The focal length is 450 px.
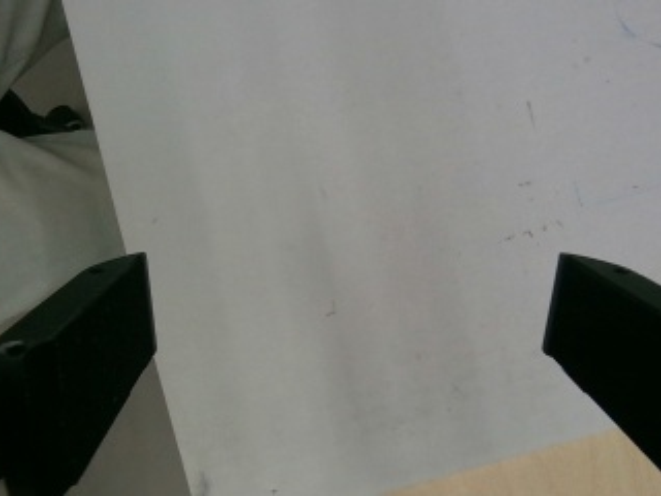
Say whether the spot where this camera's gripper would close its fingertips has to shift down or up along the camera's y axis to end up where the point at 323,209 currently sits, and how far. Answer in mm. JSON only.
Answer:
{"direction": "up", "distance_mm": 28}

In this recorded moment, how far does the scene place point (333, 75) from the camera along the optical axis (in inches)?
9.90

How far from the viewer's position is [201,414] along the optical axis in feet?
0.802

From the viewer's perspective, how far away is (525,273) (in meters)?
0.259

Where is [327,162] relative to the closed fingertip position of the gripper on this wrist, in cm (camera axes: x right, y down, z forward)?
(-0.5, -5.4, 13.8)

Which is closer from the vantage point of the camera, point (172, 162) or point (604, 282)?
point (604, 282)

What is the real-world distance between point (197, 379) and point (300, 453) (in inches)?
2.78

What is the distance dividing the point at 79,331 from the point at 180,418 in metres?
0.197

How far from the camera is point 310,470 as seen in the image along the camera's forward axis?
0.817 feet

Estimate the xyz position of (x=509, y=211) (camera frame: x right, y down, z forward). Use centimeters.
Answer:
(10.0, -2.0, 25.8)

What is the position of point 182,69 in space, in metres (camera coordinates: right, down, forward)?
(-0.083, -0.100, 0.246)

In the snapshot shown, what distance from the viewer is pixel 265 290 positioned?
0.248 m

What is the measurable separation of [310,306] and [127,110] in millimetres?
150

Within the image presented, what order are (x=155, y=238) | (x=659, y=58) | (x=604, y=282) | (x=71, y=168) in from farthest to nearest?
(x=71, y=168) → (x=659, y=58) → (x=155, y=238) → (x=604, y=282)

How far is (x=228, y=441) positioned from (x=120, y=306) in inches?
7.46

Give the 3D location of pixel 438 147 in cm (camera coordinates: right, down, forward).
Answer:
(6.1, -5.6, 25.6)

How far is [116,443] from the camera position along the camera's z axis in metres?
0.910

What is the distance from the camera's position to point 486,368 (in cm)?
25.7

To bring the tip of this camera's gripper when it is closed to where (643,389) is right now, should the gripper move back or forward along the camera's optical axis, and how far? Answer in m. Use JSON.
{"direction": "back", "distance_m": 0.035}

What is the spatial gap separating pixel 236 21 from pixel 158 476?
3.131 ft

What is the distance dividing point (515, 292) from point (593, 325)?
0.179 m

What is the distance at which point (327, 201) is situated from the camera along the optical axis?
9.87 inches

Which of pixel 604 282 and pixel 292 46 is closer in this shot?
pixel 604 282

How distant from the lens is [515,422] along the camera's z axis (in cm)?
25.8

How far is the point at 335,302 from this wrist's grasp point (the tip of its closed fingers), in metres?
0.140

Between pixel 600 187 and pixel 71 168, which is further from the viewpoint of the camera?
pixel 71 168

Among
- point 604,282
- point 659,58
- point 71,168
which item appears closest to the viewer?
point 604,282
